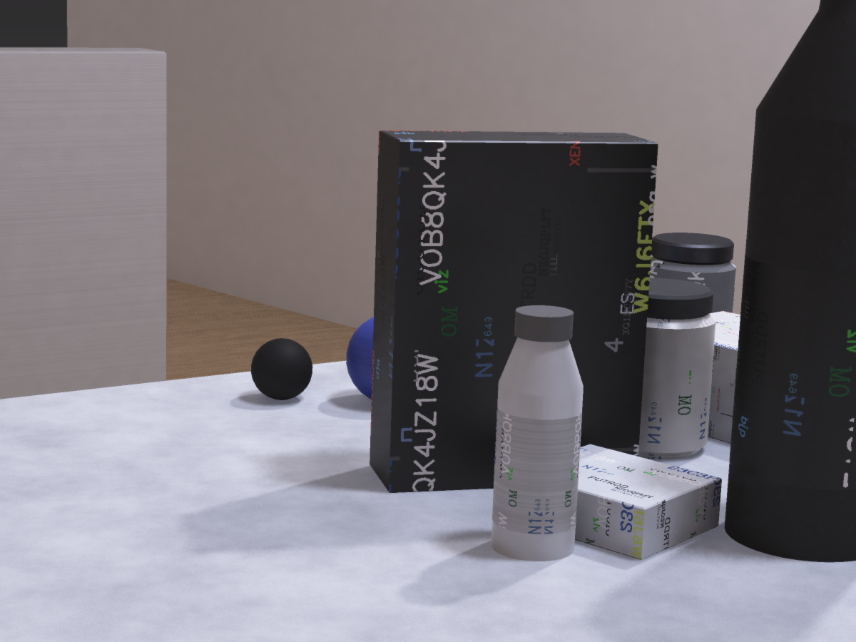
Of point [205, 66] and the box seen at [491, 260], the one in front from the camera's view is the box seen at [491, 260].
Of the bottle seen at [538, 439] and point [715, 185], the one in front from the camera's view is the bottle seen at [538, 439].
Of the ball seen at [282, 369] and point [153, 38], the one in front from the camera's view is the ball seen at [282, 369].
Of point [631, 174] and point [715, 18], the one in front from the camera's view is point [631, 174].
